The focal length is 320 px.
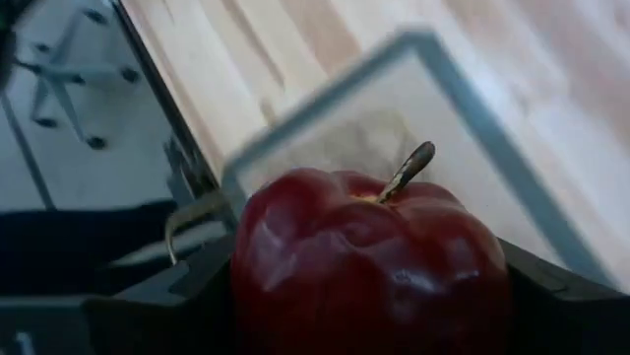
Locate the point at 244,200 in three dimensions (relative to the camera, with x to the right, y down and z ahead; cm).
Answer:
(-8.6, 2.6, 38.4)

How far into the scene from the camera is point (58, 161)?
1568 millimetres

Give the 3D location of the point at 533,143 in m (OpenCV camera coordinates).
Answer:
(0.196, -0.032, 0.285)

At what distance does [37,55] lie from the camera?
55.92 inches

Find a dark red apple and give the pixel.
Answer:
[364, 248]

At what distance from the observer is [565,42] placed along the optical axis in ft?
0.910

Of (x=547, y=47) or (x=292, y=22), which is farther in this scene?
(x=292, y=22)

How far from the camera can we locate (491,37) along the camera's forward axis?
0.973 feet

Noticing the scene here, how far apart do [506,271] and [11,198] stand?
2.325 meters

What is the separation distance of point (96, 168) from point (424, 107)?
1622 mm

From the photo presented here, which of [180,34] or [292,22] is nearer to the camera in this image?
[292,22]

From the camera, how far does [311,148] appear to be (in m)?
0.356

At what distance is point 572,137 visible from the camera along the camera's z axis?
276 mm

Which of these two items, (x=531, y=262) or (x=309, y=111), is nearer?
(x=531, y=262)

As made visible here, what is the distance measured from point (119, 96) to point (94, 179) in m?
0.414

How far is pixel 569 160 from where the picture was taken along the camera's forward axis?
0.906 feet

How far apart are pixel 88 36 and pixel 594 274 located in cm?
188.8

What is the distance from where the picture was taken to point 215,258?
0.260ft
